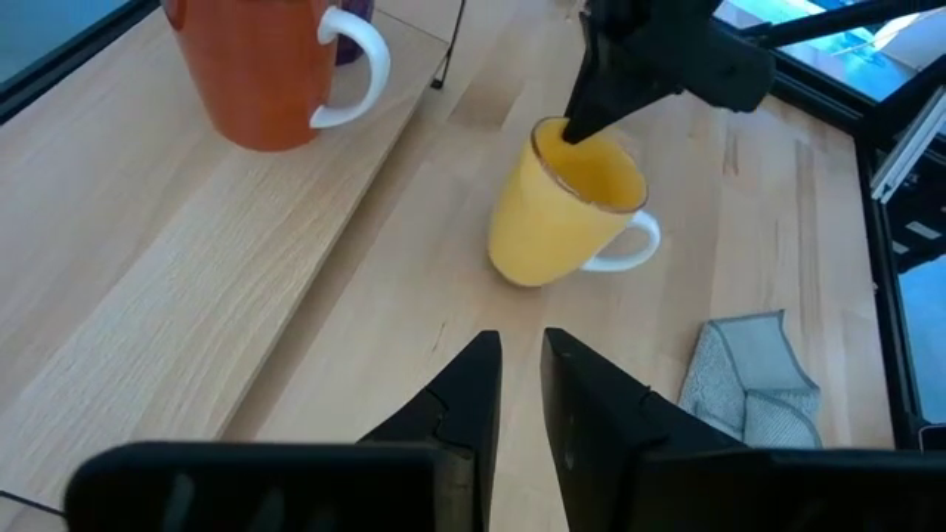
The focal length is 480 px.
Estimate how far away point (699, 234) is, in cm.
46.5
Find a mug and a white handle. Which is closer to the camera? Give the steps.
Mug: pixel (572, 198), depth ≈ 27.4 cm
White handle: pixel (340, 22), depth ≈ 24.8 cm
Depths: 24.8 < 27.4
Closer: white handle
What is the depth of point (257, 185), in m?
0.305
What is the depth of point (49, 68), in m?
0.333
